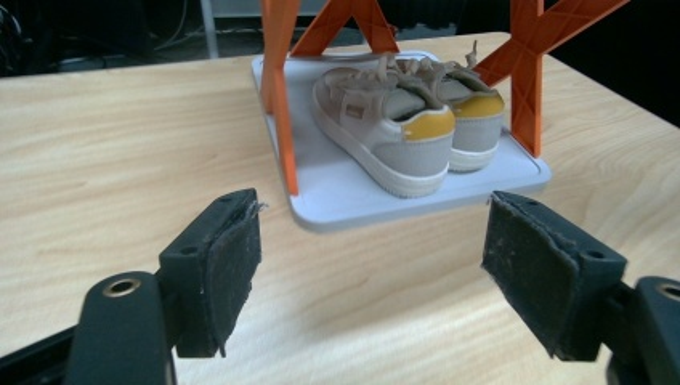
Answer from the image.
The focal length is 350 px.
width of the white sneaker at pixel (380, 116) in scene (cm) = 8
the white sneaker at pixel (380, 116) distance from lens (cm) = 26
